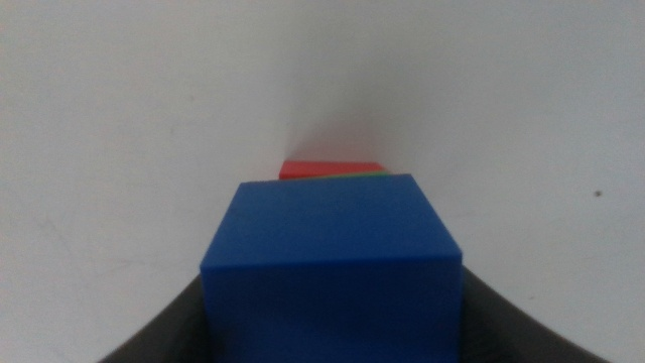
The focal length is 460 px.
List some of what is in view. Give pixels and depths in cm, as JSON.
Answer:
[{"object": "blue cube", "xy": [333, 263], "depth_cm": 9.9}, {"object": "red cube", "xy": [331, 168], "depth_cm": 24.4}]

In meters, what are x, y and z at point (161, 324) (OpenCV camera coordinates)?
(-0.031, 0.028, 0.090)

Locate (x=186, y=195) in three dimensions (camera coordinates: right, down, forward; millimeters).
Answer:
(-72, 7, 244)

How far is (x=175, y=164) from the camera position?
241mm

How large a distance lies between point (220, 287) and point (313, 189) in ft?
0.178

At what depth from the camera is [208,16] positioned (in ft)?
0.765

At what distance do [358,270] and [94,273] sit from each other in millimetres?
200

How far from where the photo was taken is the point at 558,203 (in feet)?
0.856

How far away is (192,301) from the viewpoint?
0.325ft

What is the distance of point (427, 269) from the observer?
0.100m

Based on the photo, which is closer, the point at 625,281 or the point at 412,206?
the point at 412,206

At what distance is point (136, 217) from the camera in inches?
9.61

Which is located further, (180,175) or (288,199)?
(180,175)

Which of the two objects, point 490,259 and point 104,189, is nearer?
point 104,189

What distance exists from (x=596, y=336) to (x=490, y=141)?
5.31 inches

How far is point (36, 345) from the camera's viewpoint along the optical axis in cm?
25.1

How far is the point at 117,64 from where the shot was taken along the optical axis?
23.3cm

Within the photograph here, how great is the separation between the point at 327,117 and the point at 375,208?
0.410 feet
